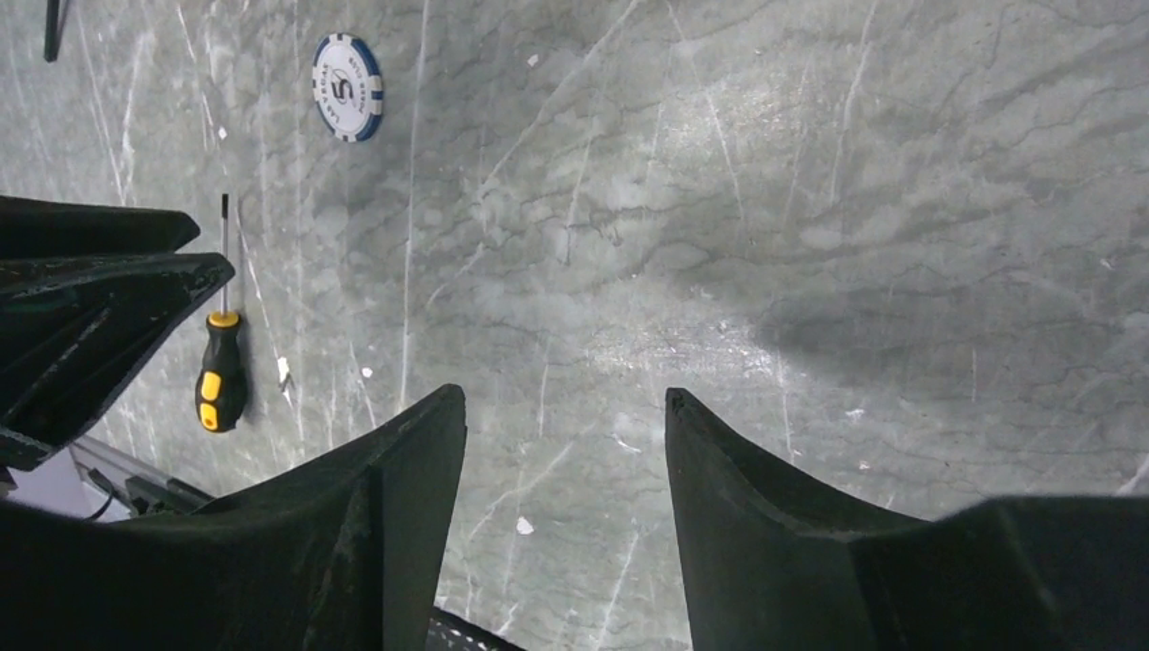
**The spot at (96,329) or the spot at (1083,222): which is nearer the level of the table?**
The spot at (1083,222).

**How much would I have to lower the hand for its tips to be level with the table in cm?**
4.8 centimeters.

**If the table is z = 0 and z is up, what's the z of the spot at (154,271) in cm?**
8.0 centimeters.

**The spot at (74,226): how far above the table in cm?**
8.9 centimeters.

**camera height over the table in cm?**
15.5 centimeters.

